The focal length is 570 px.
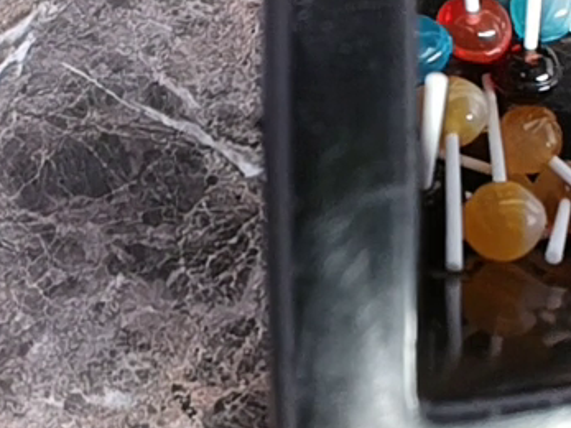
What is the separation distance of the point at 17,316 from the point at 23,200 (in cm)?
3.7

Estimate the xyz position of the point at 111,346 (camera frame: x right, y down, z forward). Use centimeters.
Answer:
(-5.5, 4.1, 16.8)

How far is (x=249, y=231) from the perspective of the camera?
174 mm

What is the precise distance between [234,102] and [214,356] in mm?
79

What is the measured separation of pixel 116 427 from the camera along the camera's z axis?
0.544ft

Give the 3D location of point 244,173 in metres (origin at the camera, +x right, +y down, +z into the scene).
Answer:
(-0.013, -0.012, 0.175)

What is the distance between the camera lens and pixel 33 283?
16.7cm

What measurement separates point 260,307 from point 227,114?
0.06 meters

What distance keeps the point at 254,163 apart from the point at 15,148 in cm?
7.8

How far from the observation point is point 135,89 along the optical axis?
6.83 inches

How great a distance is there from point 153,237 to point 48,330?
1.79 inches

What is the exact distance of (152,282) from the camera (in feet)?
0.56

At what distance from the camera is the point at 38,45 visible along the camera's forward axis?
172 mm

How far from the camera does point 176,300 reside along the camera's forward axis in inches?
6.71

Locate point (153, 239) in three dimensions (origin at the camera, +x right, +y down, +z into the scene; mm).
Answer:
(-41, 8, 171)

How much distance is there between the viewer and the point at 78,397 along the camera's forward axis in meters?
0.17

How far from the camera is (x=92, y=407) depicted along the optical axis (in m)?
0.17

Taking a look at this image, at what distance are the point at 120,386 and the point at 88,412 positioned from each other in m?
0.01
